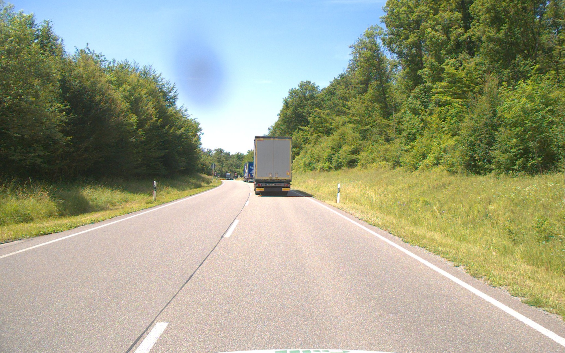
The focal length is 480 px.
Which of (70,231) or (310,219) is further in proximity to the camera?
(310,219)

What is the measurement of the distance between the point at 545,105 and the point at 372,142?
42.7 metres

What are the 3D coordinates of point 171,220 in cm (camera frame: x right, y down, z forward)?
(-385, 147, 1576)

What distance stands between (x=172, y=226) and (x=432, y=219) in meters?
8.31

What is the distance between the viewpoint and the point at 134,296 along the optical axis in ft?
19.5

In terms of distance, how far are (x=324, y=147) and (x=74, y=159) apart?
154 ft

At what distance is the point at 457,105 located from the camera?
33068 millimetres

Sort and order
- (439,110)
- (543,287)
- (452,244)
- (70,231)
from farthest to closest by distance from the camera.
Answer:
1. (439,110)
2. (70,231)
3. (452,244)
4. (543,287)

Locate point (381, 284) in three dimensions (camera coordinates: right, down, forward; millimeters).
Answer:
(1328, 1493, 6719)

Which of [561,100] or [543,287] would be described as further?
[561,100]

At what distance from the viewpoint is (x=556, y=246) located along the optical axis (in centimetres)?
1023

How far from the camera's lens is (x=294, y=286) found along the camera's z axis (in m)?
6.55

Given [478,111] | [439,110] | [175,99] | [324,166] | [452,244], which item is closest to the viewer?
[452,244]

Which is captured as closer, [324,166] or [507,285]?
[507,285]

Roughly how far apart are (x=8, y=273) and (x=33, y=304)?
227 cm

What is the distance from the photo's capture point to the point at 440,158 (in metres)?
32.1

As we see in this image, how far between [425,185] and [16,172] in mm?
22091

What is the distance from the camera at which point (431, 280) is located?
6.90 meters

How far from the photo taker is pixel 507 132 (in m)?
20.8

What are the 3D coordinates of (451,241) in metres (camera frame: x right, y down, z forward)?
(3.95, 1.54, 11.39)

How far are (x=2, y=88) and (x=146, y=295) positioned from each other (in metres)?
17.4

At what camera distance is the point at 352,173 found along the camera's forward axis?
168 feet

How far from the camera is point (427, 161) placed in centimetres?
3240
